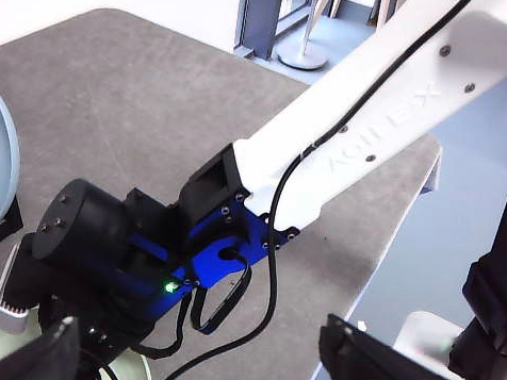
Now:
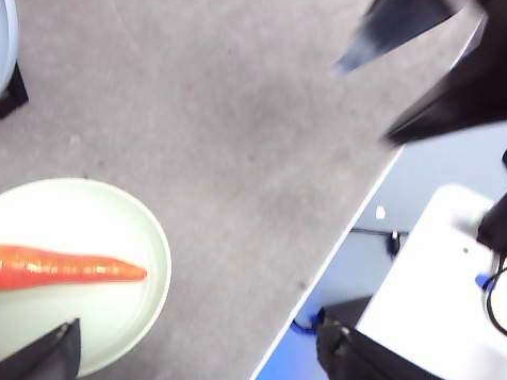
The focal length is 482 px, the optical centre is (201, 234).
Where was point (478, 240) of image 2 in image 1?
[450, 368]
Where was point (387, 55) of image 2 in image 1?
[354, 188]
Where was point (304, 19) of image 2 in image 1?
hidden
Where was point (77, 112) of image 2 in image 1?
hidden
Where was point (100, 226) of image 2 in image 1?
hidden
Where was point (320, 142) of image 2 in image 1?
[296, 267]
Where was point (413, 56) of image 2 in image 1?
[378, 189]
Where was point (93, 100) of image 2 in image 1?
hidden
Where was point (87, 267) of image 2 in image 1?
out of view
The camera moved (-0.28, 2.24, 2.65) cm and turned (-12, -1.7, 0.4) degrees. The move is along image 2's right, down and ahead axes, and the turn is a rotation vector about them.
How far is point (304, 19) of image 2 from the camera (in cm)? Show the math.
Same point in image 1: hidden, so can't triangulate
Depth ≈ 67.9 cm
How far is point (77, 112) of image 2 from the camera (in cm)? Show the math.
Same point in image 1: hidden, so can't triangulate
Depth ≈ 55.9 cm
